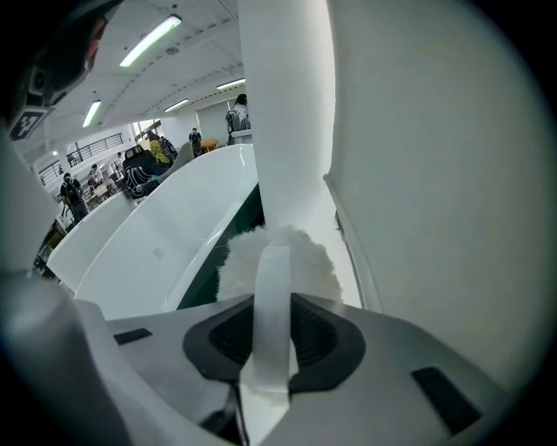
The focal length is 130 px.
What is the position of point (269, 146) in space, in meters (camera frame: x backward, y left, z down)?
(-0.266, 0.018, -0.173)

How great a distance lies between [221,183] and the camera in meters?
0.779

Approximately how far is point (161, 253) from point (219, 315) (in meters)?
0.771

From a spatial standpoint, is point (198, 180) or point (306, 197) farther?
point (198, 180)

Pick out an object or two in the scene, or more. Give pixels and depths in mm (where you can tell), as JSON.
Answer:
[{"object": "flat white handle", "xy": [270, 321]}, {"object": "bathtub", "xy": [165, 244], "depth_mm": 594}]

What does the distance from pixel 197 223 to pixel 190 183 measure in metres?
0.265

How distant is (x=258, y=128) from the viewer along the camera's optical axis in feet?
0.798

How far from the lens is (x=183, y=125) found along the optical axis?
446.9cm

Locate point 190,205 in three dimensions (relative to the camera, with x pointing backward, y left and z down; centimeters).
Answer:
(-72.4, 53.9, -12.4)

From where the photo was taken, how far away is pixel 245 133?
1.046 m

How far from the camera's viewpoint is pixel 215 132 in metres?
5.034

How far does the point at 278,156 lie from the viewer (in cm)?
27.6

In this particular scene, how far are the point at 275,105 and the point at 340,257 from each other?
393 mm

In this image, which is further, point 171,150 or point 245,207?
point 171,150

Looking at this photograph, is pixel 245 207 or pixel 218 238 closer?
pixel 218 238

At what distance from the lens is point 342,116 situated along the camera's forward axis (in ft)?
0.575

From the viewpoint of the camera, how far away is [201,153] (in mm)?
4805

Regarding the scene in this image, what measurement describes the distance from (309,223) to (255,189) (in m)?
0.215
